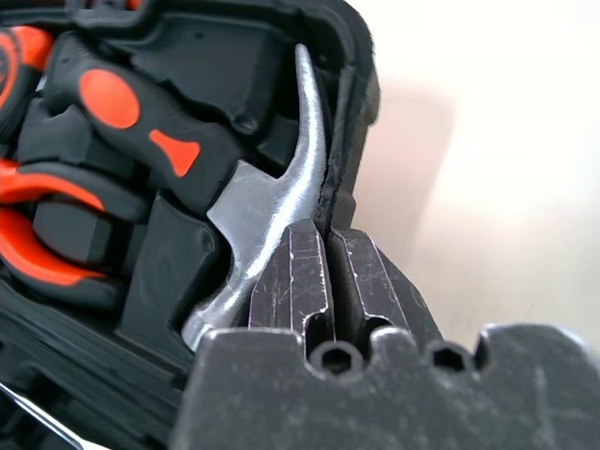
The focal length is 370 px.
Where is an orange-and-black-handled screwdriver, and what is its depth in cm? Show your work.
Pixel: (138, 117)
Opposite edges: (116, 147), (158, 87)
Span in pixels = √((158 - 116)² + (147 - 87)²) = 73 px
Actual span ≈ 2.7 cm
Depth = focal length · actual span / span in pixels = 370 · 2.7 / 73 = 13.7 cm
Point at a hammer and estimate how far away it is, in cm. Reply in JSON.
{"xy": [257, 205], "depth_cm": 11.2}
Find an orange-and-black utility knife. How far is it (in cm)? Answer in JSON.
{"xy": [67, 283], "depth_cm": 13.5}
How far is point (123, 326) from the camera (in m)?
0.131
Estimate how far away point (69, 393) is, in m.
0.141
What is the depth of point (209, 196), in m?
0.118
